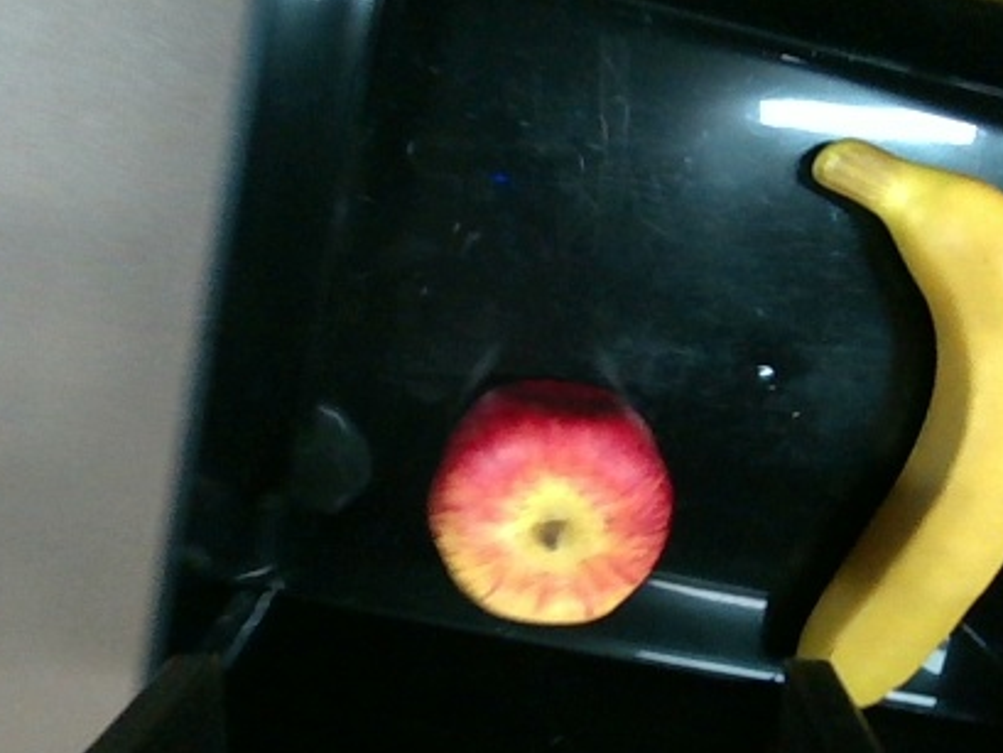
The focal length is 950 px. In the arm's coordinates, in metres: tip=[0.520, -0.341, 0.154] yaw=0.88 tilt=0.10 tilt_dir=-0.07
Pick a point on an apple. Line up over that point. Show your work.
Apple: pixel (550, 494)
Spot straight below the gripper: (503, 515)
Gap right in the picture ≈ 0.013 m
Gap up in the picture ≈ 0.005 m
Picture right, in the arm's axes = (cos(yaw), sin(yaw)) = (cos(0.88), sin(0.88)) = (0.637, 0.771)
Picture up, in the arm's axes = (-sin(yaw), cos(yaw)) = (-0.771, 0.637)
Move = gap right × picture right + gap up × picture up = 0.013 × (0.637, 0.771) + 0.005 × (-0.771, 0.637) = (0.004, 0.013) m
Goal = tip + move = (0.520, -0.341) + (0.004, 0.013) = (0.524, -0.328) m
Distance to move = √(0.004² + 0.013²) = 0.014 m
Already lined up (within 0.02 m)? 0.014 < 0.02, so yes
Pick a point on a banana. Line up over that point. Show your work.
Banana: pixel (950, 523)
Spot straight below the gripper: (503, 515)
Gap right in the picture ≈ 0.138 m
Gap up in the picture ≈ -0.016 m
Picture right, in the arm's axes = (cos(yaw), sin(yaw)) = (cos(0.88), sin(0.88)) = (0.637, 0.771)
Picture up, in the arm's axes = (-sin(yaw), cos(yaw)) = (-0.771, 0.637)
Move = gap right × picture right + gap up × picture up = 0.138 × (0.637, 0.771) + (-0.016) × (-0.771, 0.637) = (0.100, 0.096) m
Goal = tip + move = (0.520, -0.341) + (0.100, 0.096) = (0.620, -0.245) m
Distance to move = √(0.100² + 0.096²) = 0.139 m
Already lined up (within 0.02 m)? 0.139 ≥ 0.02, so no
